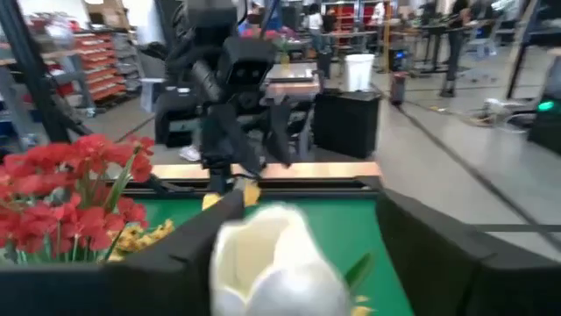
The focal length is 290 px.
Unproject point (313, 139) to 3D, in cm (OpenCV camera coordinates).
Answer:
(37.3, -18.5, 306.9)

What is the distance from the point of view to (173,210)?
65.2 cm

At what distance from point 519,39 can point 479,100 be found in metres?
1.166

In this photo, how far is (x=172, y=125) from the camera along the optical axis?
28.4 centimetres

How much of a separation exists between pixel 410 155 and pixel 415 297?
299.8cm

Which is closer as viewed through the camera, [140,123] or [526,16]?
[526,16]

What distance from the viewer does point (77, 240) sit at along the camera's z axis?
23.1 cm

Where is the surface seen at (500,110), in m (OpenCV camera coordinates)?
(2.751, -0.570, 3.483)

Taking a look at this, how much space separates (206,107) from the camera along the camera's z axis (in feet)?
0.974

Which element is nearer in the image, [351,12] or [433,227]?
[433,227]

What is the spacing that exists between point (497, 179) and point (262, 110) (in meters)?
2.697

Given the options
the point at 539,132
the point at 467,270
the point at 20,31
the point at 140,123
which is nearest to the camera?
the point at 467,270

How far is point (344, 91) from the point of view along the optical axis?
113.98 inches

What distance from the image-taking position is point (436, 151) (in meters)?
2.847

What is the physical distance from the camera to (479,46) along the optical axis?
15.509ft

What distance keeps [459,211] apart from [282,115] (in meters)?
2.112

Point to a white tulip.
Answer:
(276, 255)

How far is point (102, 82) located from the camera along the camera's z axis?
4.656 metres
